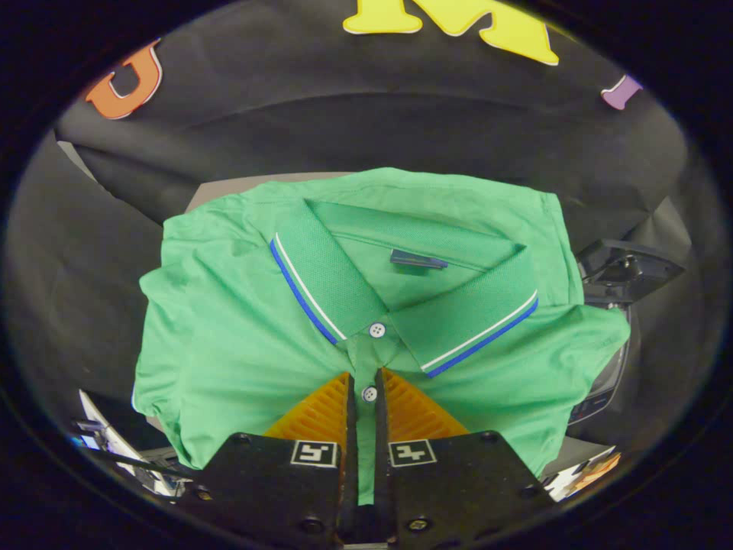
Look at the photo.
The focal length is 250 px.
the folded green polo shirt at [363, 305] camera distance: 5.5 inches
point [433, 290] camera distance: 5.7 inches
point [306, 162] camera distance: 21.8 inches
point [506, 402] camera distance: 4.4 inches
